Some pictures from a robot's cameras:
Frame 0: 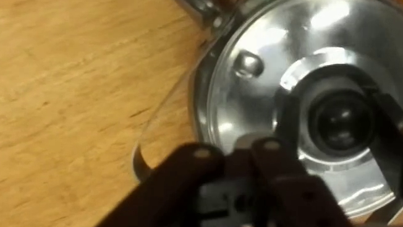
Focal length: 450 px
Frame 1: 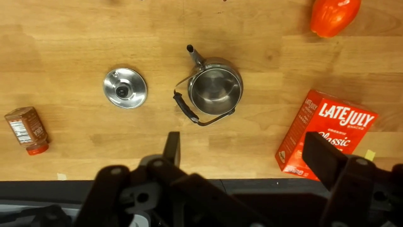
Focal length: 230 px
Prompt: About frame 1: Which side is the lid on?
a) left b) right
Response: a

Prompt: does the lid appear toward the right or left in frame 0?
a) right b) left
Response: a

